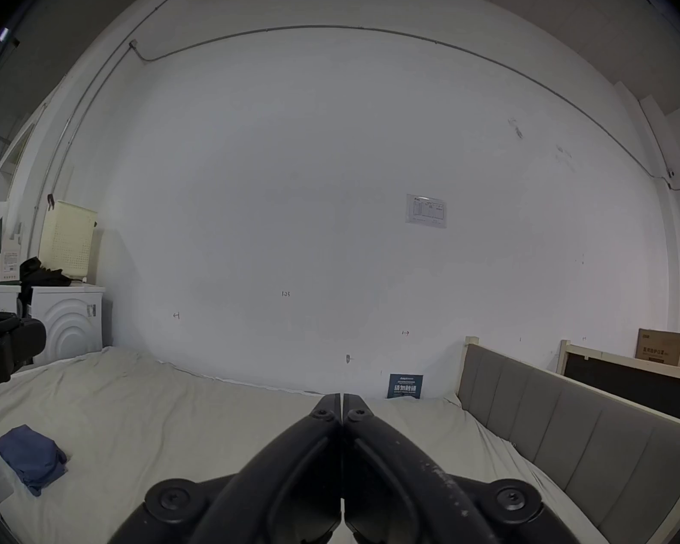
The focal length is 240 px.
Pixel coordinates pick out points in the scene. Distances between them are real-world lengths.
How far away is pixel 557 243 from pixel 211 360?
226.4 centimetres

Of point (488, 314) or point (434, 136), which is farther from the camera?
point (434, 136)

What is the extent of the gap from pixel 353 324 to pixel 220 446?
803mm

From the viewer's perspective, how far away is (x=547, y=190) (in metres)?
1.239

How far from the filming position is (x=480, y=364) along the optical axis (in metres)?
0.901

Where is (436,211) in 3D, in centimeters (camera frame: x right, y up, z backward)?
(51.6, 33.1, -122.2)

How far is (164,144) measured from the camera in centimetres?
127.9

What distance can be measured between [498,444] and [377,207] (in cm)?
116.4

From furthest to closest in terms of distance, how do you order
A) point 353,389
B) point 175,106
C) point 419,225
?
point 175,106
point 419,225
point 353,389

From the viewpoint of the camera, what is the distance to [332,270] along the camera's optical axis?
119.4cm

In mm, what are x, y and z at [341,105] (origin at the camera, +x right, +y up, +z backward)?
(3, 1020, -1281)

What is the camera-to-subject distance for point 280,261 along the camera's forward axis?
3.936 ft

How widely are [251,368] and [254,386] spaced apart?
0.326 feet

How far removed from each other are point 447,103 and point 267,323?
5.808 ft

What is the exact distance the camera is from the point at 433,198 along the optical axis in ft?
4.032

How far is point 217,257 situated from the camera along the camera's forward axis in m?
1.204

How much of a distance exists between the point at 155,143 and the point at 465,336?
2.386 meters

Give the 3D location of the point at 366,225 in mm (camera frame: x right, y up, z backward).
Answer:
(132, 235, -1215)

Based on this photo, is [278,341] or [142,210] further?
[142,210]

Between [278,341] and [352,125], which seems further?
[352,125]

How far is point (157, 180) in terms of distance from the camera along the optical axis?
125.5 cm

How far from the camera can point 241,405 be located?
82.3cm

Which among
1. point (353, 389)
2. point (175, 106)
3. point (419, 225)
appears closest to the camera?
point (353, 389)
